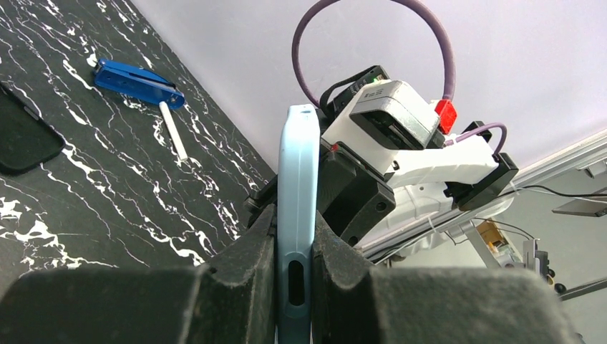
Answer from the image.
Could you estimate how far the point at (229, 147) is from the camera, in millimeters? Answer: 686 millimeters
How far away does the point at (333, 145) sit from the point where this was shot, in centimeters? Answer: 22.3 centimeters
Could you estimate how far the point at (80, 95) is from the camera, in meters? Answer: 0.441 meters
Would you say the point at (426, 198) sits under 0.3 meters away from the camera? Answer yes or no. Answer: no
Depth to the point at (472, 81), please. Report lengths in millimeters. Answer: 660 millimeters
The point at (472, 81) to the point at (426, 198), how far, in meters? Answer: 0.339 meters
